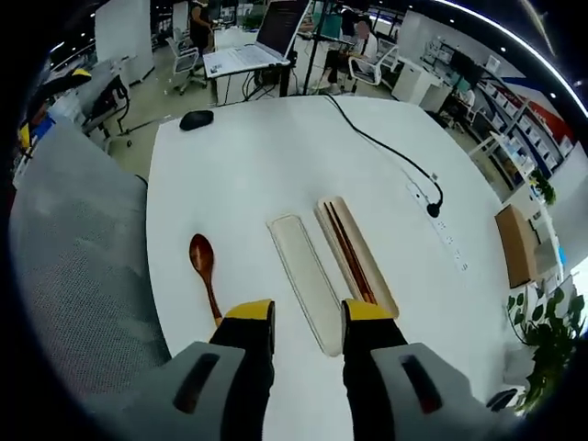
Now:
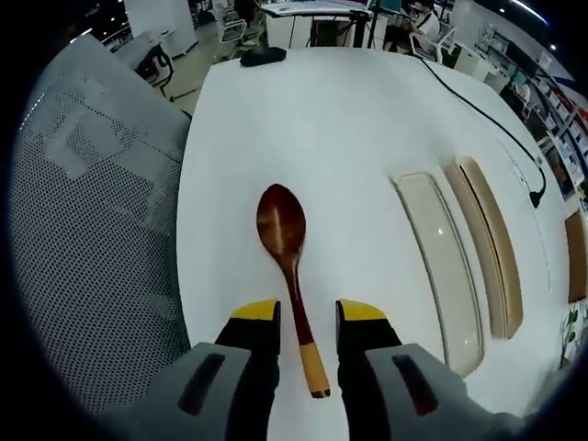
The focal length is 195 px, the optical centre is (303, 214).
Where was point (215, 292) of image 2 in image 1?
[171, 295]
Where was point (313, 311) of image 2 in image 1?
[220, 302]
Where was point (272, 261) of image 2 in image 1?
[199, 277]
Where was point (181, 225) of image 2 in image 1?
[149, 259]
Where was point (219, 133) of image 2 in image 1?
[166, 197]
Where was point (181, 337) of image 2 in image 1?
[154, 327]
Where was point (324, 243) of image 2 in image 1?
[224, 265]
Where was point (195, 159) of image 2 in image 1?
[153, 216]
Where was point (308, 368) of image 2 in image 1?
hidden
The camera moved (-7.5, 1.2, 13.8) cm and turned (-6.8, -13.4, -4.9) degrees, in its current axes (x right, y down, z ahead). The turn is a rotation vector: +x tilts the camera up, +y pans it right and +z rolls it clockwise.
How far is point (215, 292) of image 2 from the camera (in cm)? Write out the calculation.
In image 1: (171, 295)
Lens distortion: too large to triangulate
Estimated depth ≈ 14.3 cm
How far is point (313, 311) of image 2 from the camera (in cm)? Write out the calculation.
In image 1: (220, 302)
Lens distortion: too large to triangulate
Estimated depth ≈ 13.8 cm
